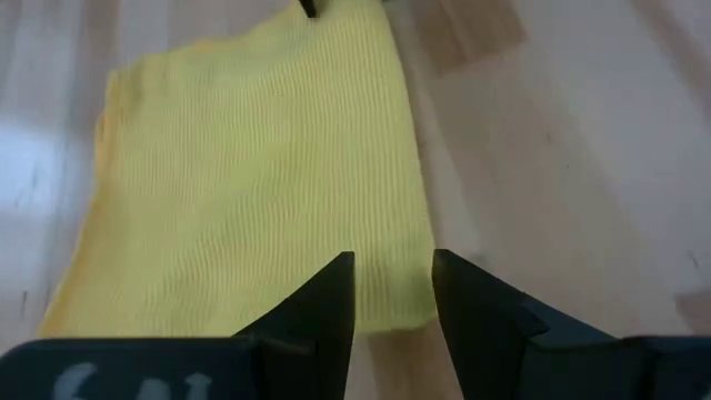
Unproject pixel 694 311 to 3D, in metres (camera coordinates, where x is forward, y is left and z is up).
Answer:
(0.095, -0.090, -0.029)

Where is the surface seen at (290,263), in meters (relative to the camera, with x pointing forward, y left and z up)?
(0.134, 0.025, -0.022)

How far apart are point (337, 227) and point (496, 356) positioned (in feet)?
0.247

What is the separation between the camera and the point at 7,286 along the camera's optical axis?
0.197 meters

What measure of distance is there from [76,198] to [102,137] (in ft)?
0.149

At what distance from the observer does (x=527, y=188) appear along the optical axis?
120mm

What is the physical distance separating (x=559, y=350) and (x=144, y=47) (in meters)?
0.270

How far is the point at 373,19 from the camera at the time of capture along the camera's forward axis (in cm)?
15.1

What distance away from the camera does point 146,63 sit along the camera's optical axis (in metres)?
0.185

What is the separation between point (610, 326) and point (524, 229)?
3.5cm

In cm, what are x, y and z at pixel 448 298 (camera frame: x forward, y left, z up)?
(9.0, -2.3, -2.4)

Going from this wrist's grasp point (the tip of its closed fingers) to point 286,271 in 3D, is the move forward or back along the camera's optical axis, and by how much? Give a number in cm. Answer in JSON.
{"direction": "forward", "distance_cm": 2.4}

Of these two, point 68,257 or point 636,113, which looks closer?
point 636,113

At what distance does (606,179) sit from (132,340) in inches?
5.05

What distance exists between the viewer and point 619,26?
0.415ft

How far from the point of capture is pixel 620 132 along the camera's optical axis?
4.54 inches

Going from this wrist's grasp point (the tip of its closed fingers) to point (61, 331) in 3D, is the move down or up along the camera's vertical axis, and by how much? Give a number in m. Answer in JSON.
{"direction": "down", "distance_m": 0.038}

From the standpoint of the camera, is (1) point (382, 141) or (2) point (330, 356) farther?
(1) point (382, 141)

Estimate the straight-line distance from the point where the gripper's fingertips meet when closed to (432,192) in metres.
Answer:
0.035

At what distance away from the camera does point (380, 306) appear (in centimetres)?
12.0

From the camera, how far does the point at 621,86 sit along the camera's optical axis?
0.120 m

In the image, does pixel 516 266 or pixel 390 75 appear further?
pixel 390 75

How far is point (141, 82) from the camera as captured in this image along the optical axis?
0.182 m

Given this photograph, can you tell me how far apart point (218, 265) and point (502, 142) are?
117mm

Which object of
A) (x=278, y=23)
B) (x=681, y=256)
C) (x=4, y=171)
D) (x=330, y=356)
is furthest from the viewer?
(x=4, y=171)

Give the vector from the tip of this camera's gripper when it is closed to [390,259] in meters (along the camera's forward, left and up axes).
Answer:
(0.013, -0.001, 0.000)

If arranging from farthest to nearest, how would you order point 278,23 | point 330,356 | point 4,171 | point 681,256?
point 4,171, point 278,23, point 681,256, point 330,356
